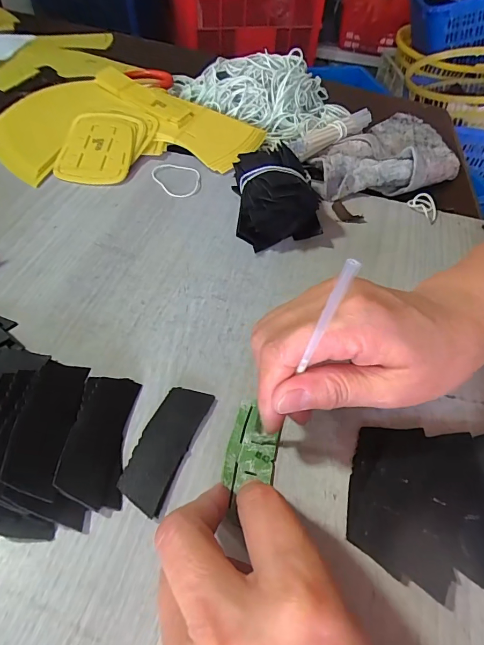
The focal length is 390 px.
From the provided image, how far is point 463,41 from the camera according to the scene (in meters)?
1.623

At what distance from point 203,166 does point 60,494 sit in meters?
0.321

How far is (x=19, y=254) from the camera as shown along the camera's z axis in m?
0.312

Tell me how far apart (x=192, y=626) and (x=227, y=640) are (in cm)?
1.5

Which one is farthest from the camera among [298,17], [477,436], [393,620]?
[298,17]

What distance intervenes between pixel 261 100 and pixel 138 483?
0.414m

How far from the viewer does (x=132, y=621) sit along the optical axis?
0.175 meters

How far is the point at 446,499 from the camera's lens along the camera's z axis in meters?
0.209

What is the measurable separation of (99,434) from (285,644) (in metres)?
0.141

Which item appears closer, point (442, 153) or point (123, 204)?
point (123, 204)

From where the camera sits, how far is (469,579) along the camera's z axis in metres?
0.191

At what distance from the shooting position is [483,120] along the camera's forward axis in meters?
1.446

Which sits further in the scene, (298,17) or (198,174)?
(298,17)

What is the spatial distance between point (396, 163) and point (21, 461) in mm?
394

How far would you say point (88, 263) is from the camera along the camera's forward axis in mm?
312

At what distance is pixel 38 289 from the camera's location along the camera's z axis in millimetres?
292

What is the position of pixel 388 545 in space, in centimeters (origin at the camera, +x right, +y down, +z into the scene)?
(7.3, 11.1, 19.5)

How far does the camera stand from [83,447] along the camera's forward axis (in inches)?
8.29

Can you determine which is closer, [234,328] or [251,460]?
[251,460]

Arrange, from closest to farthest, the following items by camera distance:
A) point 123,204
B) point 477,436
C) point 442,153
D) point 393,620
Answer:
point 393,620 → point 477,436 → point 123,204 → point 442,153

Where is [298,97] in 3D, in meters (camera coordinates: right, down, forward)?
(0.066, -0.264, 0.458)

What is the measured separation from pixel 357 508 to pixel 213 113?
16.01 inches

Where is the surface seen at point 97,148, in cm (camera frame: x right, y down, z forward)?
(-14.5, -17.5, 39.3)
